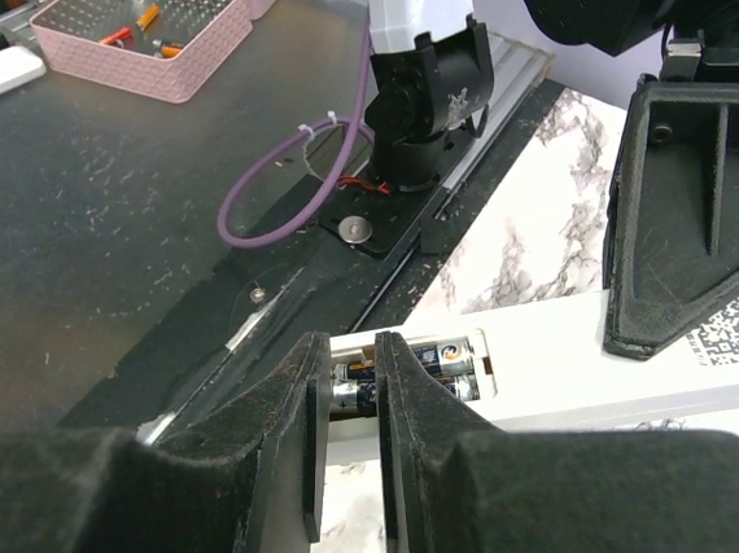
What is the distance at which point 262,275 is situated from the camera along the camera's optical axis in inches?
16.41

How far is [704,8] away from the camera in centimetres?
21.0

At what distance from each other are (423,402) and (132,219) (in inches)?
16.62

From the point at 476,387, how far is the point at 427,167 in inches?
13.32

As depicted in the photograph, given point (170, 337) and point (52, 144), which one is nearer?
point (170, 337)

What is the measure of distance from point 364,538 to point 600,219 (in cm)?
34.8

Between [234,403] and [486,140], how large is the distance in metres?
0.494

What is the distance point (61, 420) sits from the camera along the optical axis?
342mm

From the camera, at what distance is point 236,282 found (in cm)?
41.2

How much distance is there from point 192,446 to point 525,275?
0.396 m

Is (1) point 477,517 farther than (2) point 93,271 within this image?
No

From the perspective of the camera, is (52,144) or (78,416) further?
(52,144)

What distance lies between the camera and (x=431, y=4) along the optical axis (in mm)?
343

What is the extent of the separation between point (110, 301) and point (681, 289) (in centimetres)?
38.9

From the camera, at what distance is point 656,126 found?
0.516ft

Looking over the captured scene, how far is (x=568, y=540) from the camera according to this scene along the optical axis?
3.0 cm

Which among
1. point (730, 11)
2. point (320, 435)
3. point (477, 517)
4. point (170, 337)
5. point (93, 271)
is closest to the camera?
point (477, 517)

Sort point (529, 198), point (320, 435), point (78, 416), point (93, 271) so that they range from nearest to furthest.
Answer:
point (320, 435), point (78, 416), point (93, 271), point (529, 198)

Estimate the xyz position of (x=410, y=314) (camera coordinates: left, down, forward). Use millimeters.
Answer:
(-33, 30, 407)

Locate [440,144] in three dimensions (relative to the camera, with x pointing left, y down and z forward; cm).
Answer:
(-6.1, -11.4, 43.8)

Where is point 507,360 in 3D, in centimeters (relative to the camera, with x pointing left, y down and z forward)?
(-3.9, 2.3, 14.1)

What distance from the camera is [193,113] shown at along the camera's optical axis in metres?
0.533

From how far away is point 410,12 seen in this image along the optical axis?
0.339 m
